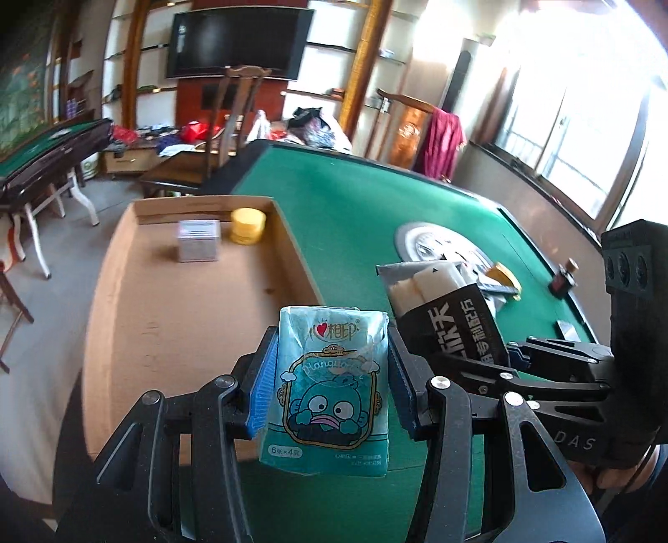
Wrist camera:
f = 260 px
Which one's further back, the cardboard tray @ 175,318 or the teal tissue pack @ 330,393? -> the cardboard tray
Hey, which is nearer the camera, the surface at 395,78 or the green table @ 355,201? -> the green table @ 355,201
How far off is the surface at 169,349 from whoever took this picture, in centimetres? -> 18.5 centimetres
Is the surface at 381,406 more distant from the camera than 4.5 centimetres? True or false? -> true
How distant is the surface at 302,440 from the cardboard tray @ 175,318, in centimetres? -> 18.3 centimetres
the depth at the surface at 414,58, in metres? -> 1.463 metres
